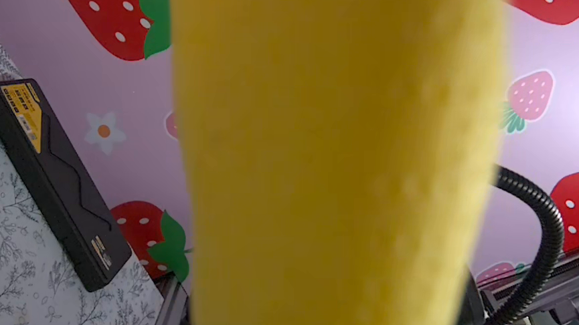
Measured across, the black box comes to 0.075 m.
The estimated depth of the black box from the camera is 0.503 m.
